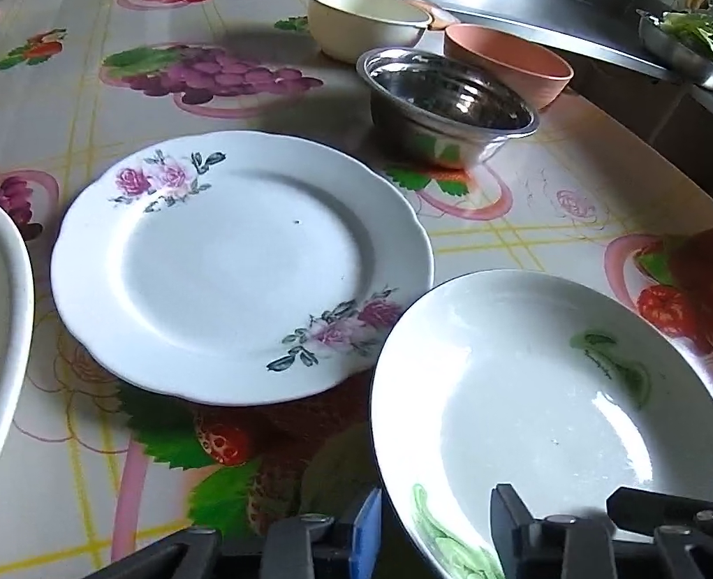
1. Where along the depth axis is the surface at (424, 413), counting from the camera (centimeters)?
19.7 cm
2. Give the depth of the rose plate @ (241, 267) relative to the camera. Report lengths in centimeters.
24.0 cm
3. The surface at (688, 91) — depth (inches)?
40.6 in
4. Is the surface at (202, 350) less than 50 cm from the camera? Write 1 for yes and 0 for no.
1
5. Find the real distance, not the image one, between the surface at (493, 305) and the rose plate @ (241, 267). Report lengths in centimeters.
11.7 cm
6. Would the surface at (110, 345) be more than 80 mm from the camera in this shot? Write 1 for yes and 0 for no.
1
